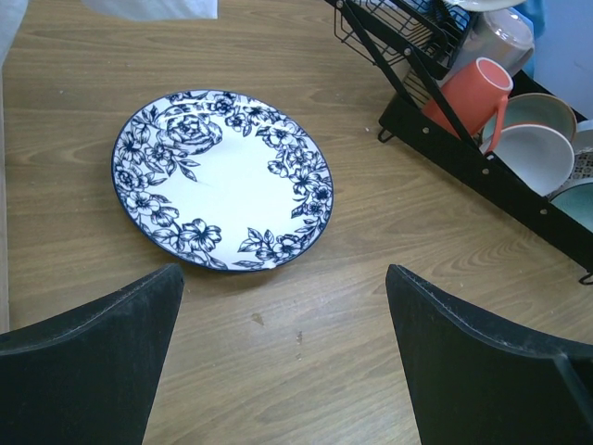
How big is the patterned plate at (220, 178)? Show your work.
Real size ≈ 21.1 cm
Edges: (113, 153), (330, 207)
Size in the image = √((330 − 113)² + (207 − 153)²) = 224 px
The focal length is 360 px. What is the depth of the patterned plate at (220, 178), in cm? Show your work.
Depth = focal length × real size / size in the image = 360 × 21.1 / 224 = 33.9 cm
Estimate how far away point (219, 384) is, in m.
0.303
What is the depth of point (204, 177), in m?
0.358
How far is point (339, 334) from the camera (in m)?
0.361
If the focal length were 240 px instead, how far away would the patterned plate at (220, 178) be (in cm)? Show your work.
Depth = focal length × real size / size in the image = 240 × 21.1 / 224 = 22.6 cm
